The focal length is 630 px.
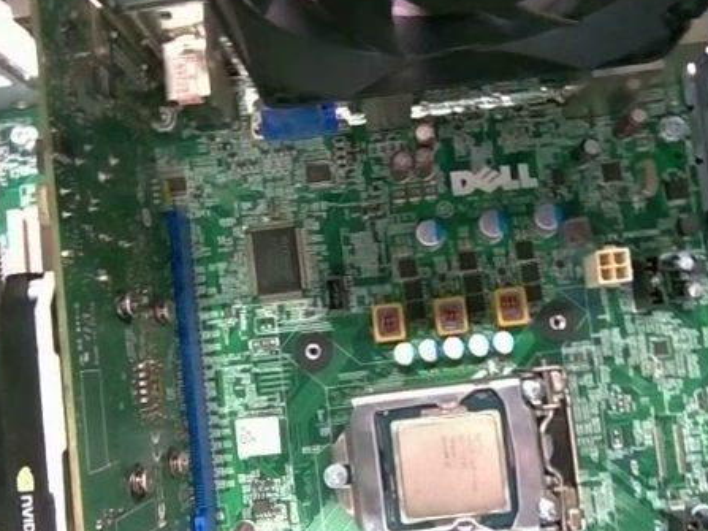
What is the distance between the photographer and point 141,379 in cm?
15.3

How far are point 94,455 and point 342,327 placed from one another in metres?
0.085

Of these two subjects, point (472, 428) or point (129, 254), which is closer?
point (129, 254)

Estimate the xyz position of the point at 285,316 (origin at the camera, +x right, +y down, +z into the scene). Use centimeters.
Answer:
(-2.1, 1.6, 19.5)

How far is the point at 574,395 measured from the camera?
0.607 ft

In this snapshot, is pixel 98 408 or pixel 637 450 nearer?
pixel 98 408

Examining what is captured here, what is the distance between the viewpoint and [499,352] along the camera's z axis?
0.615 feet

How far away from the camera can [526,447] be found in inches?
7.12

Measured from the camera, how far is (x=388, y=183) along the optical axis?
7.81 inches

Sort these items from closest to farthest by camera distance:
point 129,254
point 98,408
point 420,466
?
point 98,408 < point 129,254 < point 420,466

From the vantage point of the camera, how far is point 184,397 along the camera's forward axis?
7.12 inches

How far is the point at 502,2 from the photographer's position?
0.379ft

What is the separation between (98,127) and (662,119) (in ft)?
0.532

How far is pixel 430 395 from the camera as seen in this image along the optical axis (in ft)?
0.606

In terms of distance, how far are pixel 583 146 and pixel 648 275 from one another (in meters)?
0.043

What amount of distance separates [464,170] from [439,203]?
1.3 cm

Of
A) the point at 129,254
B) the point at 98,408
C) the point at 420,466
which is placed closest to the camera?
the point at 98,408

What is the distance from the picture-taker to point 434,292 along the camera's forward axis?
0.192 m

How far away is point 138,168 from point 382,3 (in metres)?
0.082

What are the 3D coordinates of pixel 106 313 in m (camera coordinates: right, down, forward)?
(-0.055, 0.011, 0.142)

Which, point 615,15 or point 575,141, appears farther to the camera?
point 575,141

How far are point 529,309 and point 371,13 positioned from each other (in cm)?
10.1

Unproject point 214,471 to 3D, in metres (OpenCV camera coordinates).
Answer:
(-0.042, 0.063, 0.189)
